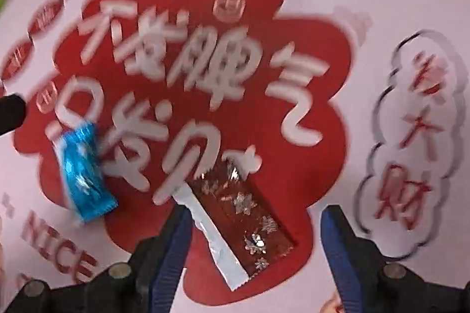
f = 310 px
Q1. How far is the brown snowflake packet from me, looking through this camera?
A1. ~8.3 in.

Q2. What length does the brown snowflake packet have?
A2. ~3.2 in.

